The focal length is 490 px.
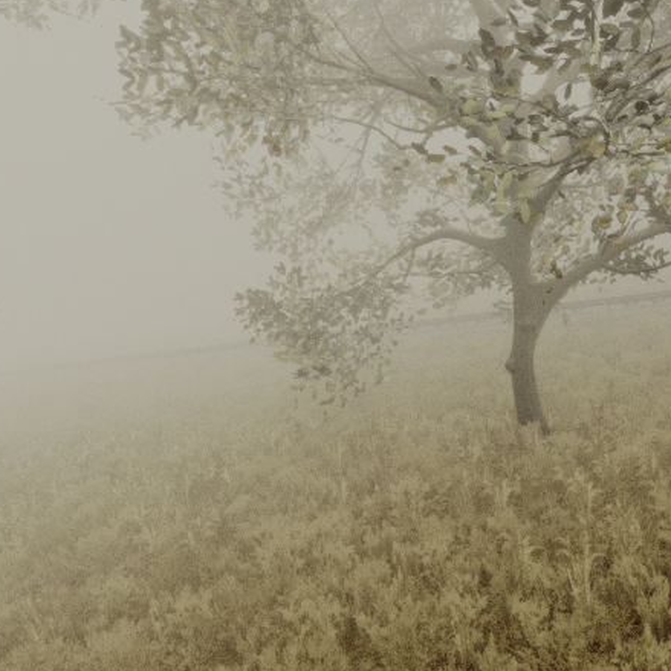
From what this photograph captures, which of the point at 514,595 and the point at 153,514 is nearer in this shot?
the point at 514,595

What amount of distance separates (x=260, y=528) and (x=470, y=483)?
2.86m

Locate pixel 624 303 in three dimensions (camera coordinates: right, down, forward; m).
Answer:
(12.61, -1.39, 19.81)

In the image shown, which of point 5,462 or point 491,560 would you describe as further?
point 5,462

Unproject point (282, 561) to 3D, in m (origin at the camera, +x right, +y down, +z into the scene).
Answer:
(-0.61, 2.77, 6.33)

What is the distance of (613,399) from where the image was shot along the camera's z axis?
9345mm

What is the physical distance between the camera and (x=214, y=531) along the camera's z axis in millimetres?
6749

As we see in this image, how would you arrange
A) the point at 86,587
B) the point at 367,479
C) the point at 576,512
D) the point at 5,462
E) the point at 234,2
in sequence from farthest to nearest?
the point at 5,462 > the point at 367,479 > the point at 86,587 > the point at 576,512 > the point at 234,2

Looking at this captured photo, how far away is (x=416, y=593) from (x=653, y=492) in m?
2.89

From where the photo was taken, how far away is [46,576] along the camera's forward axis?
741cm

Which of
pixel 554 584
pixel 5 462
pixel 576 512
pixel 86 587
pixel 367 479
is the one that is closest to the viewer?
pixel 554 584

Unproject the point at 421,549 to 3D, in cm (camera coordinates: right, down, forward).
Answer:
(105, 251, 583)

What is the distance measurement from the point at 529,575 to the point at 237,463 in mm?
5502

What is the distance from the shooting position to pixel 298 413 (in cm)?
1236

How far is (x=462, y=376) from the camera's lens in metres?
12.5

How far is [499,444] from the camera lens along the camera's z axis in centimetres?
809

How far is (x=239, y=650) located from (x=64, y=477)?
7.11 meters

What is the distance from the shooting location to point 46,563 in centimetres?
710

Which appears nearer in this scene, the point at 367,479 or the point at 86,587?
the point at 86,587

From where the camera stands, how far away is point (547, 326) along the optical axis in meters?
18.9

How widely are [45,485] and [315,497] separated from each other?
5987 mm

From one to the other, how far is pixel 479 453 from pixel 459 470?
104 cm

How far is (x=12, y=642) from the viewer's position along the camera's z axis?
633 cm
